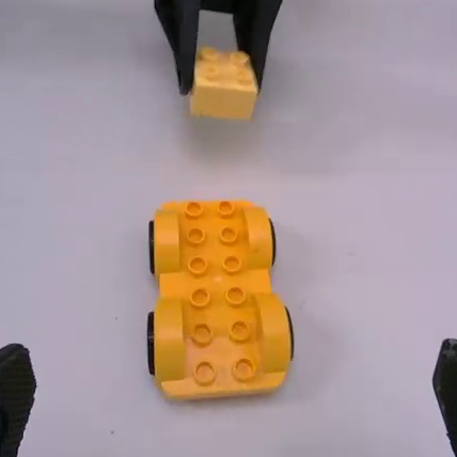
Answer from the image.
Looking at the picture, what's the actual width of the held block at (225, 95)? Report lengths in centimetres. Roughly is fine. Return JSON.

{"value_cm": 3}

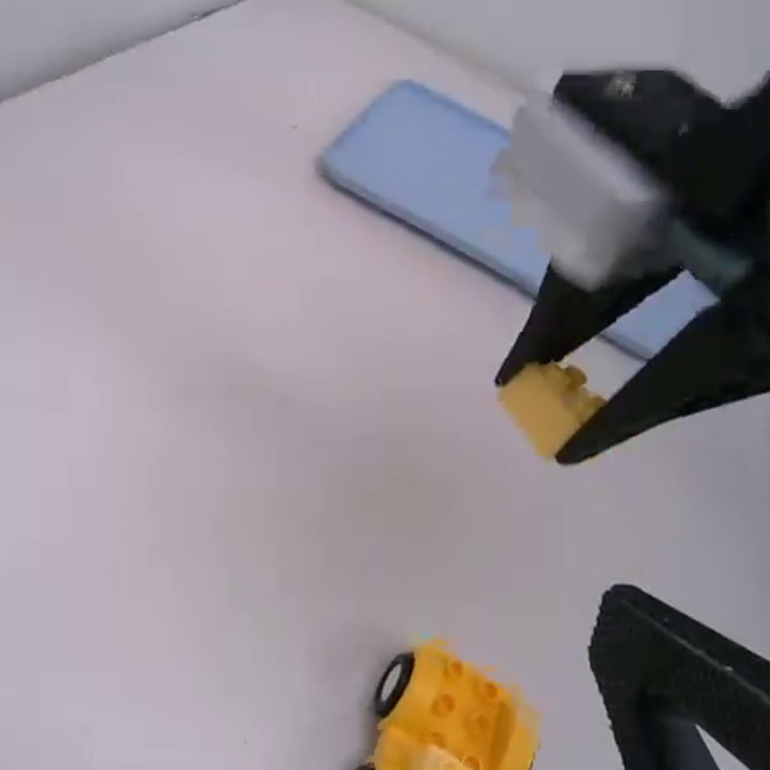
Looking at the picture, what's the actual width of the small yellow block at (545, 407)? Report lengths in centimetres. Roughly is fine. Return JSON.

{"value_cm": 3}

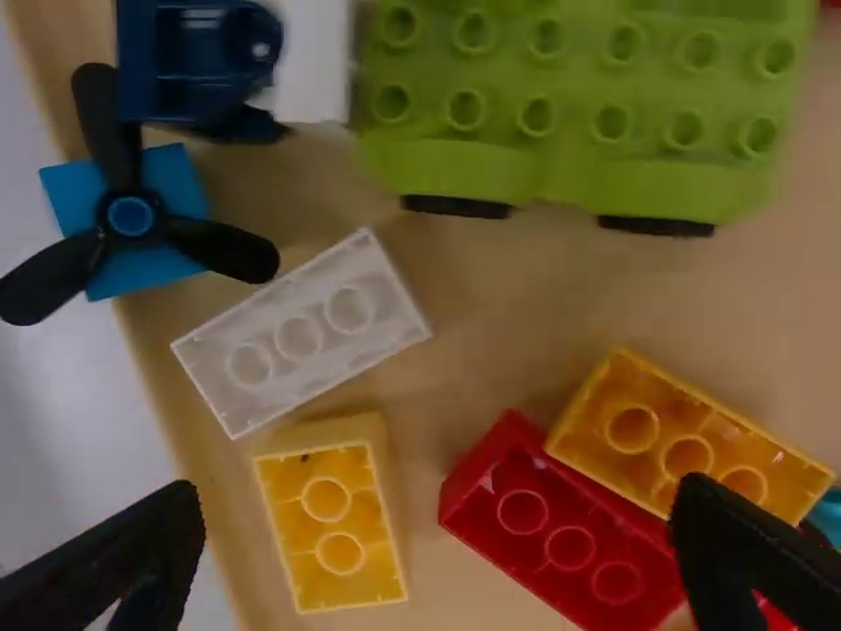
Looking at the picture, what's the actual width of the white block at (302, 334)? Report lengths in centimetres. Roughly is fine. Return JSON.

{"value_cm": 3}

